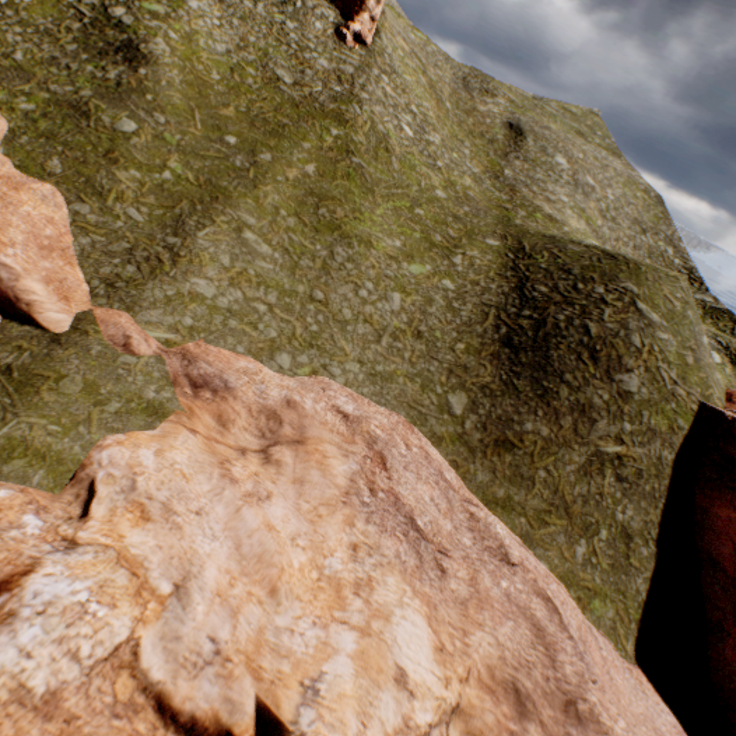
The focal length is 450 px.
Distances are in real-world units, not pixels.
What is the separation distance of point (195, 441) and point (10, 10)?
3452 centimetres

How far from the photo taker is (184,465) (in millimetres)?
17834

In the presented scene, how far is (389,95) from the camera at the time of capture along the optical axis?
137 feet

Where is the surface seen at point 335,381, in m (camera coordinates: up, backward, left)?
(-0.65, -23.97, 1.79)

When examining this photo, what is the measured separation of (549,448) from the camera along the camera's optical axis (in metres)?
25.4

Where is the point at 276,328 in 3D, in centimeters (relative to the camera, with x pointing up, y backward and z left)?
(221, -2397, 498)

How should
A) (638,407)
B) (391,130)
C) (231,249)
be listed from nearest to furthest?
(231,249) < (638,407) < (391,130)

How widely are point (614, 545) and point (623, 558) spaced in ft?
2.55

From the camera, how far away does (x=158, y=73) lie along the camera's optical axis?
30.1 m

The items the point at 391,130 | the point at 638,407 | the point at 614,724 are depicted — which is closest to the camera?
the point at 614,724

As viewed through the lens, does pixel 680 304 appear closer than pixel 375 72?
Yes

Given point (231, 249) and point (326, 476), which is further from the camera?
point (231, 249)

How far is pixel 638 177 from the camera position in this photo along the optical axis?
66551 millimetres

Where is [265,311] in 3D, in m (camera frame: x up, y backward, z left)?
(3.15, -24.15, 5.64)

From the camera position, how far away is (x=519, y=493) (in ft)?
79.6

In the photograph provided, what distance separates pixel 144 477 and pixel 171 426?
2.68 m

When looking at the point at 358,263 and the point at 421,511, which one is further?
the point at 358,263

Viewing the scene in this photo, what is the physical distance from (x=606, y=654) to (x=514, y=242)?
27.0m

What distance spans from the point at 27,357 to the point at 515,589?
22.7 metres

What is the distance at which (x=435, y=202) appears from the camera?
3701cm

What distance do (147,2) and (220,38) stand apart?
575cm

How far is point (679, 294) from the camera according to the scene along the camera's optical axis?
3146 cm

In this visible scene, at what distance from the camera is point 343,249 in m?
28.8
